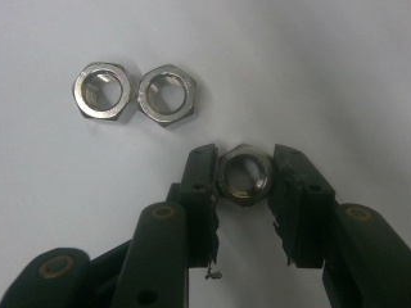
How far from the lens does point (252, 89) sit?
11.3cm

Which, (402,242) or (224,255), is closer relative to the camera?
(402,242)

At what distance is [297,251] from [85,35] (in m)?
0.113

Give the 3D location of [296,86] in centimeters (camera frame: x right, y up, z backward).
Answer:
(3.7, 2.8, -11.3)

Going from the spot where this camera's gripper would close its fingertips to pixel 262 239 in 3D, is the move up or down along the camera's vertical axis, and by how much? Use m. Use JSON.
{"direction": "down", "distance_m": 0.028}

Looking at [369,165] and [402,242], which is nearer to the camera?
[402,242]

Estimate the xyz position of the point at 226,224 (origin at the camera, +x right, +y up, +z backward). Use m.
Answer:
(0.009, -0.028, -0.113)

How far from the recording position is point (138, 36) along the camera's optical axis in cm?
11.5

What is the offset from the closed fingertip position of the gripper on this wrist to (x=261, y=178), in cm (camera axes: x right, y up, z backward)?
(0.5, -0.2, 1.8)

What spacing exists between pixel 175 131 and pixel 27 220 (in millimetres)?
69

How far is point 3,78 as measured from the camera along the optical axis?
116 millimetres

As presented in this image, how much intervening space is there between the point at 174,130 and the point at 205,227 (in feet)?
0.164

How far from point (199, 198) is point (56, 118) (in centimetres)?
7.6

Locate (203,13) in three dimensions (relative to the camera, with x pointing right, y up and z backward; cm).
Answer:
(-0.1, 5.8, -11.4)

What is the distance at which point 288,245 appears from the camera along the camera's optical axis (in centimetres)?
7.9

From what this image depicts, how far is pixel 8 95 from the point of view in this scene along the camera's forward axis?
0.380ft

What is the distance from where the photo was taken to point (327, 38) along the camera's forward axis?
0.112m

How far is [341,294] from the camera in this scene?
0.062 m

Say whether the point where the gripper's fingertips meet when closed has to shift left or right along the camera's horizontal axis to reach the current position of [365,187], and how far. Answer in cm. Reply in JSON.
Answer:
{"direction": "right", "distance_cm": 5.2}

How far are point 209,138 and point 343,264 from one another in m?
0.067

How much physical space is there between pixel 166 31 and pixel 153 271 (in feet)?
0.312

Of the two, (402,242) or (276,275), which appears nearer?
(402,242)

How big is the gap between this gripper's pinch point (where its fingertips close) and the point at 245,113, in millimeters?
23

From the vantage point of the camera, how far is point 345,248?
0.061 meters

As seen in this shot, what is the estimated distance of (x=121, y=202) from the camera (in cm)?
11.4
